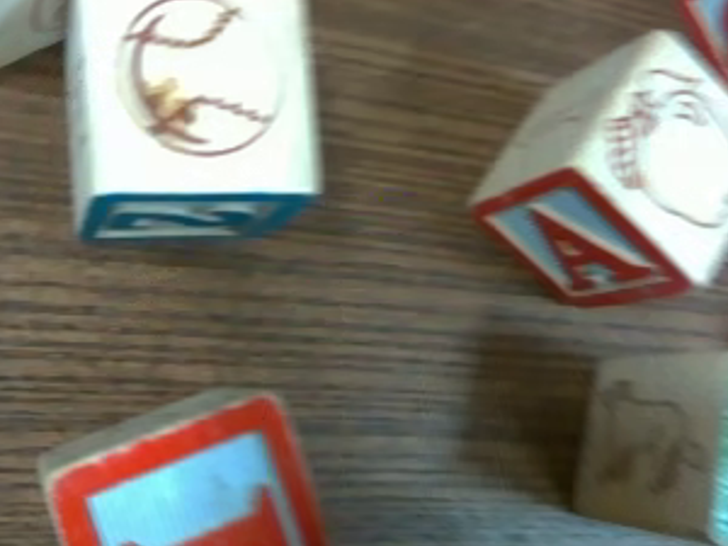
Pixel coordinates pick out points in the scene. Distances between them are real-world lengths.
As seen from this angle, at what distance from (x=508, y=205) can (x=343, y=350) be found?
3.8 cm

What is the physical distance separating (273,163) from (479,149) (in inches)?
2.42

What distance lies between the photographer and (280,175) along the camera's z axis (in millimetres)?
103

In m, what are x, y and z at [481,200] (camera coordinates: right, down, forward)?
(0.020, -0.013, 0.144)

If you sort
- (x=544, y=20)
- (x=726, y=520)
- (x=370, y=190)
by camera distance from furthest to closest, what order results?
1. (x=544, y=20)
2. (x=370, y=190)
3. (x=726, y=520)

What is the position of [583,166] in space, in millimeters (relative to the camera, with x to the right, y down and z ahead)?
(32, -16, 123)

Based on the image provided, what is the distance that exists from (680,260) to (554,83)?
5.3 centimetres

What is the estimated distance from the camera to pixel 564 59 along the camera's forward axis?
0.544ft

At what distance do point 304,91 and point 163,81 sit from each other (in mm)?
19

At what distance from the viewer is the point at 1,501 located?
10.9 centimetres

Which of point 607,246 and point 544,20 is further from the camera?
point 544,20

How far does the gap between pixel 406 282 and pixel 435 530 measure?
0.044 meters

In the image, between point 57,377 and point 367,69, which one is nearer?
point 57,377

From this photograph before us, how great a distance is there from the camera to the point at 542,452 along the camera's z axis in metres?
0.149

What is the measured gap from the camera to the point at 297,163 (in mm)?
104

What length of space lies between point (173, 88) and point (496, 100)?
0.250 feet

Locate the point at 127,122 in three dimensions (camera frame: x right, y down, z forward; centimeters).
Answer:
(-3.0, -1.9, 9.7)

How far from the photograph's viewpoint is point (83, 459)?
3.40 inches

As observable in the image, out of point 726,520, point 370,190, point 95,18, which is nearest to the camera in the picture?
point 95,18

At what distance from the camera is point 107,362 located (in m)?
0.119

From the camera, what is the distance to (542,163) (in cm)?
13.3

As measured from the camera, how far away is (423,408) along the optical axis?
0.460 feet
